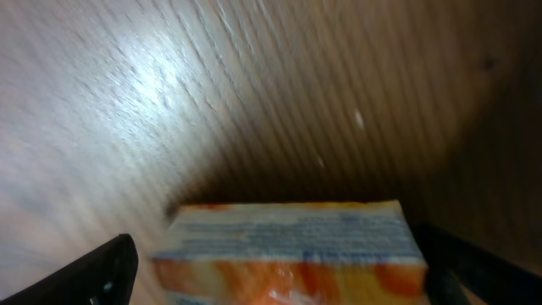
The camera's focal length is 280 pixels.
From the fingertips, the distance to the orange snack packet comes to 2.4 centimeters.
